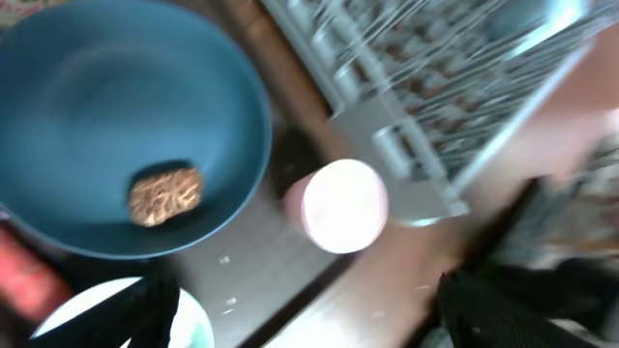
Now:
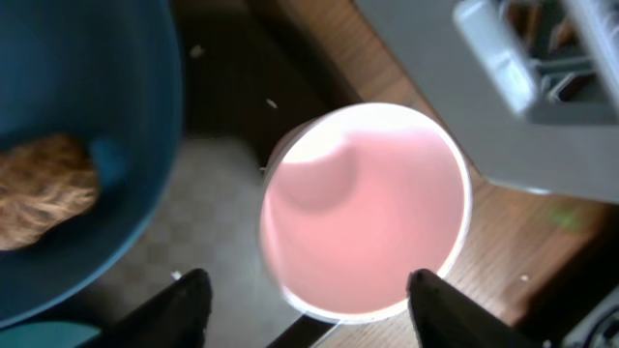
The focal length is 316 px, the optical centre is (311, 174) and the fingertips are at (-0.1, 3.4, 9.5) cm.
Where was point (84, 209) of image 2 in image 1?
[194, 206]
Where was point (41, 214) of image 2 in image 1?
[176, 204]
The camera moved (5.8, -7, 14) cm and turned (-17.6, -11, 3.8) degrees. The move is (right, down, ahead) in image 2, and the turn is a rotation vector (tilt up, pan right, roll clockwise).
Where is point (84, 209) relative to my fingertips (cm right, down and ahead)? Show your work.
In image 1: (194, 206)
Lens distortion: small
Corrected for the turn = (194, 206) rotated by (17.6, 11, -3.8) degrees = (258, 114)
Parallax in x = 258 - 84 = 174 px
Pixels from centre = 258 - 311 = -53 px
Depth = (focal length · move right - pixels from centre · move ahead) / parallax = (316 · 5.8 - (-53) · 14) / 174 = (1832.8 - (-742)) / 174 = 2574.8 / 174 = 14.8 cm
Right of the camera ≈ -10.8 cm
Down from the camera ≈ 1.7 cm
From the fingertips = (right, down, depth) - fingertips = (-10.8, 1.7, 14.8) - (-0.1, 3.4, 9.5) = (-10.7, -1.7, 5.3) cm
Would closing now pinch that exact spot? no
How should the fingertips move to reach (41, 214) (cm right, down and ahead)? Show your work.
In image 1: (176, 204)
Lens distortion: small
Corrected for the turn = (176, 204) rotated by (17.6, 11, -3.8) degrees = (241, 113)
Parallax in x = 241 - 41 = 200 px
Pixels from centre = 241 - 311 = -70 px
Depth = (focal length · move right - pixels from centre · move ahead) / parallax = (316 · 5.8 - (-70) · 14) / 200 = (1832.8 - (-980)) / 200 = 2812.8 / 200 = 14.1 cm
Right of the camera ≈ -12.3 cm
Down from the camera ≈ 1.8 cm
From the fingertips = (right, down, depth) - fingertips = (-12.3, 1.8, 14.1) - (-0.1, 3.4, 9.5) = (-12.2, -1.6, 4.6) cm
Would closing now pinch that exact spot? no
